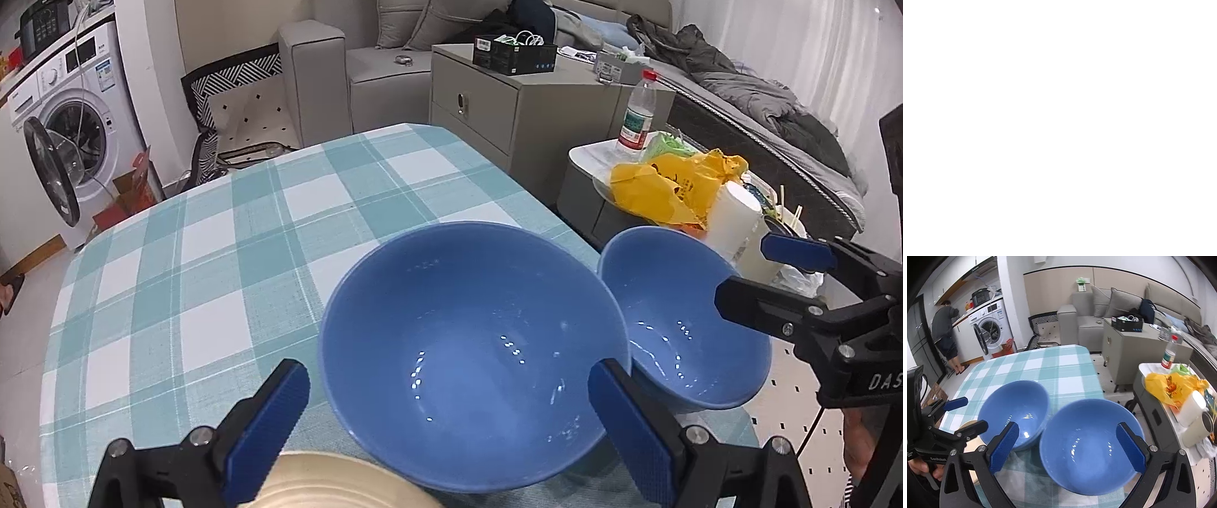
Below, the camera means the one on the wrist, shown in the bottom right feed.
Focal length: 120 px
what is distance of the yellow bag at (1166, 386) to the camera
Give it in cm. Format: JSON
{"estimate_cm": 30}
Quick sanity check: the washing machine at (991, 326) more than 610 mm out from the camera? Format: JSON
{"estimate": true}
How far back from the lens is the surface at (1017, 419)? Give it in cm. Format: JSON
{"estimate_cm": 28}
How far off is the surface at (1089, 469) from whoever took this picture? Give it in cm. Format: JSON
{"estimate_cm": 18}
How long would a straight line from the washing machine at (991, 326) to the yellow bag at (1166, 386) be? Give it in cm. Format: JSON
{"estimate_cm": 178}
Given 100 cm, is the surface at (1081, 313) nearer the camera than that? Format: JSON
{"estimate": false}
